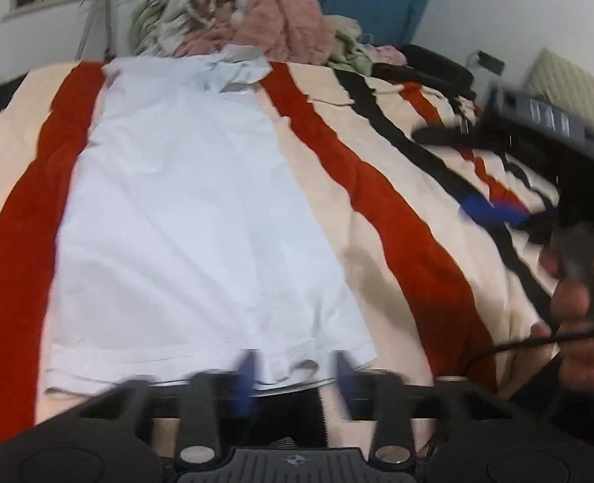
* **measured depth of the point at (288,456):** 6 cm
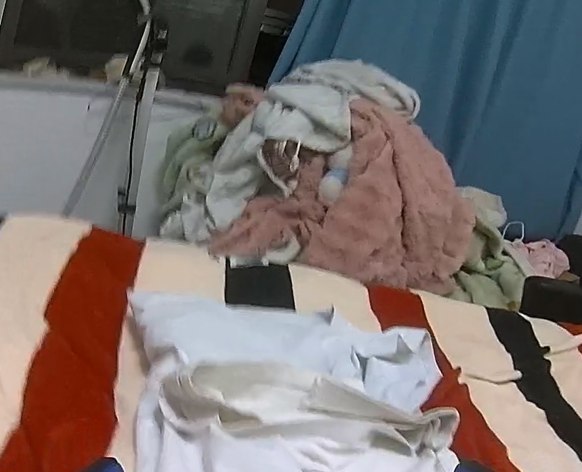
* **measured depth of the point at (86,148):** 167 cm
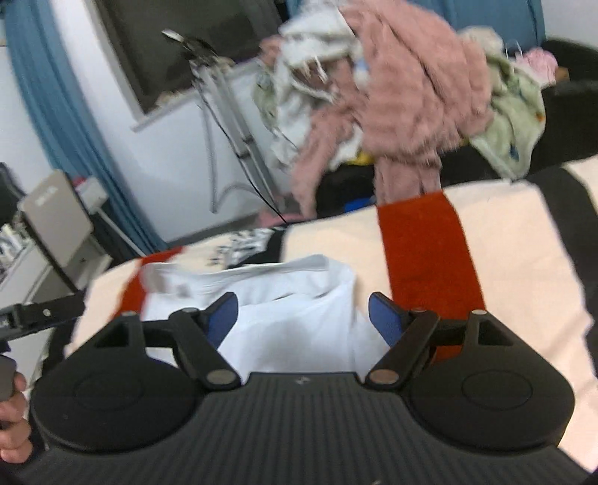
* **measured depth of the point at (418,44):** 60 cm
